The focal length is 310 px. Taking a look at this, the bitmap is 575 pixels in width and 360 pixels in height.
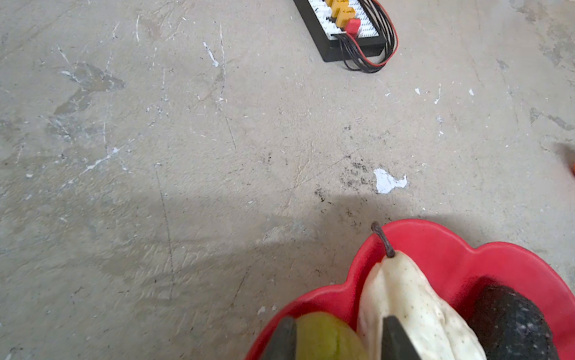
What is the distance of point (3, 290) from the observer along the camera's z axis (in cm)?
18.5

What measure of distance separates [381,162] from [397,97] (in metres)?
0.076

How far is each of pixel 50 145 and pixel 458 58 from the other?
0.380 meters

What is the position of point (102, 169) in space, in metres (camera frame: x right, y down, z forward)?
(-0.111, -0.007, 0.217)

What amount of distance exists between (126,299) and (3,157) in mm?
107

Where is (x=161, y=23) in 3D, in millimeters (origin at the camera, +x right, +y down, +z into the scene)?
(-101, -121, 273)

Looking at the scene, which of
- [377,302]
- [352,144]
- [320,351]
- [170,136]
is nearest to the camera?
[320,351]

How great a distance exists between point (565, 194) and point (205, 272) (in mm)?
340

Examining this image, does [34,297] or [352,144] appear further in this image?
[352,144]

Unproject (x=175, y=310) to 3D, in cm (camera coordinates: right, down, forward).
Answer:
(-5.9, 6.6, 19.2)

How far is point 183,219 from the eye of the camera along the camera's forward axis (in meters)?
0.212

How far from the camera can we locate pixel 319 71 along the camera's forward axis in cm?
28.5

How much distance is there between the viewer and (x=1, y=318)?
180 millimetres

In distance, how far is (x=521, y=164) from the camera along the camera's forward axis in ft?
0.939

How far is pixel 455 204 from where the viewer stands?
0.828 ft

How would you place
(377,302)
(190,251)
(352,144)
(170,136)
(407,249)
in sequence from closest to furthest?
(377,302), (407,249), (190,251), (170,136), (352,144)

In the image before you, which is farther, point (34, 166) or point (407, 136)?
point (407, 136)

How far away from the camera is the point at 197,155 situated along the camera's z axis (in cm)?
23.1

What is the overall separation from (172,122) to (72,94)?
63 mm

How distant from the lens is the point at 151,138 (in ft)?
0.757

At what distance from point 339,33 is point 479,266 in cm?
21.3

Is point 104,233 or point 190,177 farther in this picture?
point 190,177

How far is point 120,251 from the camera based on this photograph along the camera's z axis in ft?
0.655
